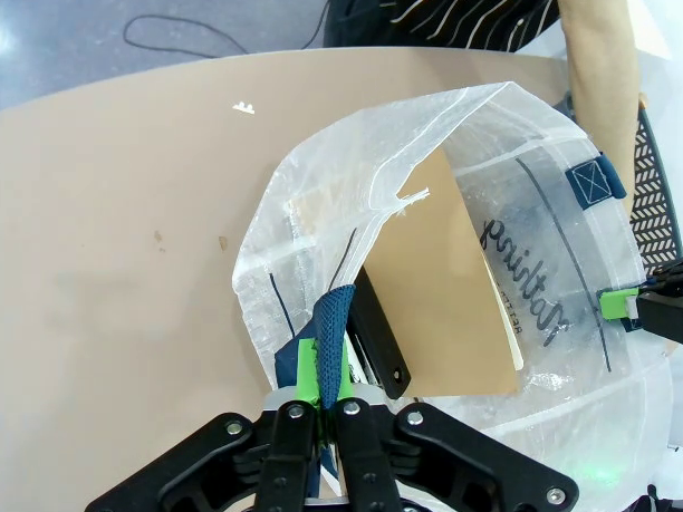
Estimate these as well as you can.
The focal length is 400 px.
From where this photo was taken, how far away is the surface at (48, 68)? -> Estimated at 109.9 centimeters.
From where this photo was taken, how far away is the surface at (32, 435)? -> Estimated at 26.8 centimeters.
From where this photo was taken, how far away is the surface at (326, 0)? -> Estimated at 147.7 centimeters.
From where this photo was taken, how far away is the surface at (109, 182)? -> Estimated at 32.9 centimeters.
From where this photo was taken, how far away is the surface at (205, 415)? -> Estimated at 32.9 centimeters.
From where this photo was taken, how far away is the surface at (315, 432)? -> Estimated at 10.4 centimeters.
